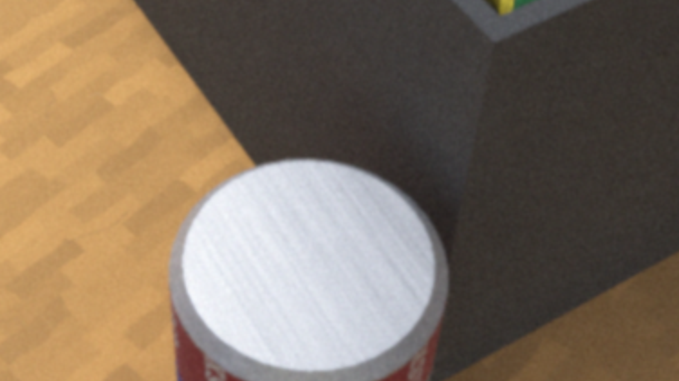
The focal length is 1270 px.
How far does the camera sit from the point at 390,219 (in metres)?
0.34

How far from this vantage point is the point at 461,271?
1.269ft

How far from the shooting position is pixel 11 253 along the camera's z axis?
0.46 meters

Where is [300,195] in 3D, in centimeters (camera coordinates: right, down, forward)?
(-1.1, 0.1, 34.8)

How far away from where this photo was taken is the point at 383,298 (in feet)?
1.08

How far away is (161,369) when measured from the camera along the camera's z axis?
1.437ft

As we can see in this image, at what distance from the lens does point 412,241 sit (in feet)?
1.12

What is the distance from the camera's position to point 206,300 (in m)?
0.33

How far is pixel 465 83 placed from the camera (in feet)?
1.07

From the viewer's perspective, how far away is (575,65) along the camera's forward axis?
33.5 centimetres

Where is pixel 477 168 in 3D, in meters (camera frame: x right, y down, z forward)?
(0.037, -0.006, 0.346)
